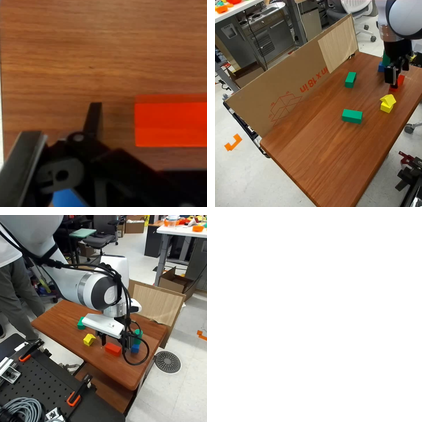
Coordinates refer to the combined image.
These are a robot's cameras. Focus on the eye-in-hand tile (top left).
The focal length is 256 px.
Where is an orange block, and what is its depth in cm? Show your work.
Location: (182, 125)
Edge pixels: (182, 94), (182, 147)
Apparent size = 147 − 94 = 53 px
Physical size ≈ 3.5 cm
Depth = focal length × physical size ÷ apparent size = 256 × 3.5 ÷ 53 = 16.9 cm
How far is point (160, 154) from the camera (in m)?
0.19
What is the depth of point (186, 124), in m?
0.16
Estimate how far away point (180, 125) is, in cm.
15.7
